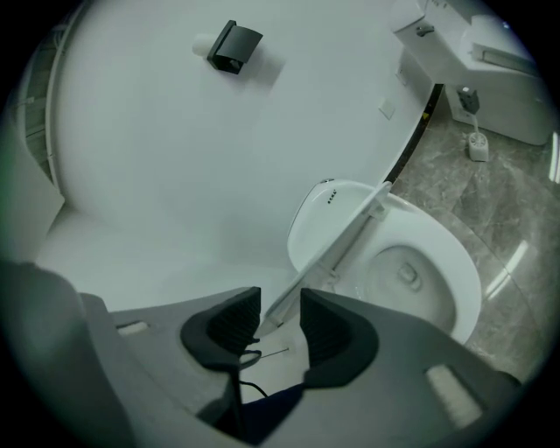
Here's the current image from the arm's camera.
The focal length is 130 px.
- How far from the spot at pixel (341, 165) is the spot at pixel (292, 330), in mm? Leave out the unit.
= 1034
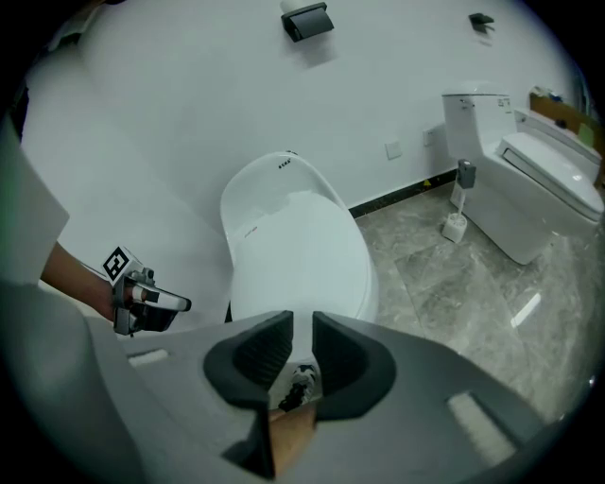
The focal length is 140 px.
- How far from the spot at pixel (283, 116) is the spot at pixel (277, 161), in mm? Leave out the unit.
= 313
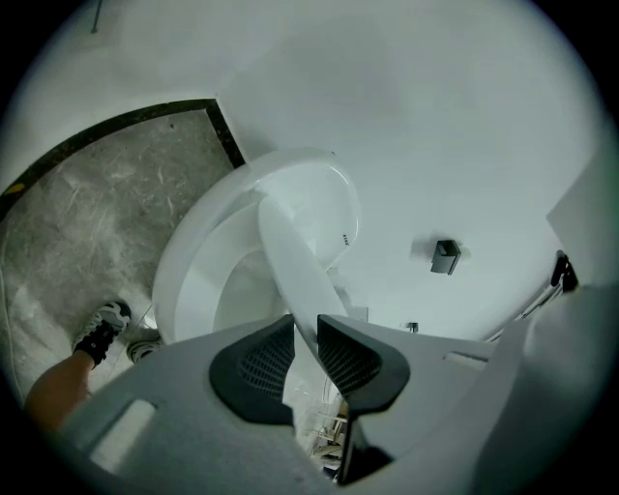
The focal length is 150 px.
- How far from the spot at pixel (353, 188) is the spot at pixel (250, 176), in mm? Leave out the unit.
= 262
